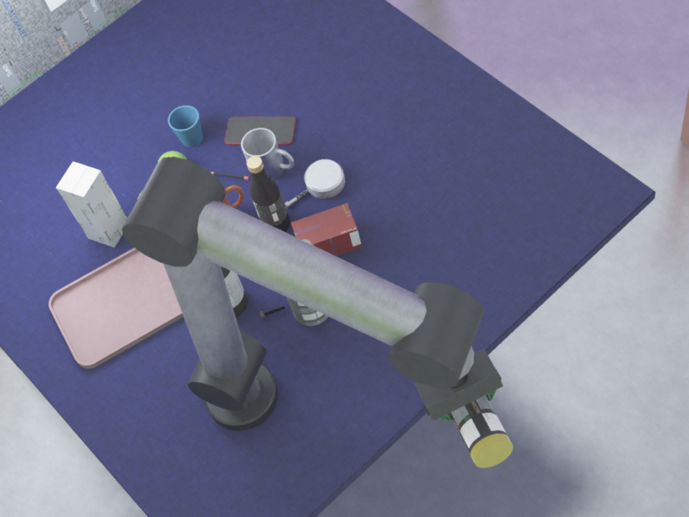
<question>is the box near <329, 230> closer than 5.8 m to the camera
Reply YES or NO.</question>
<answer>YES.</answer>
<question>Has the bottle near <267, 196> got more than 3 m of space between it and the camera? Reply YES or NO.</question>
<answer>NO.</answer>
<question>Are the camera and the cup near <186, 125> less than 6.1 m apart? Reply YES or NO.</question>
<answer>YES.</answer>
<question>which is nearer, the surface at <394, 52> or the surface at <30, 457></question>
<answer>Out of the surface at <394, 52> and the surface at <30, 457>, closest to the camera is the surface at <394, 52>.</answer>
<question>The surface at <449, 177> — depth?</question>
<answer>The camera's distance to the surface at <449, 177> comes out to 2.53 m.</answer>
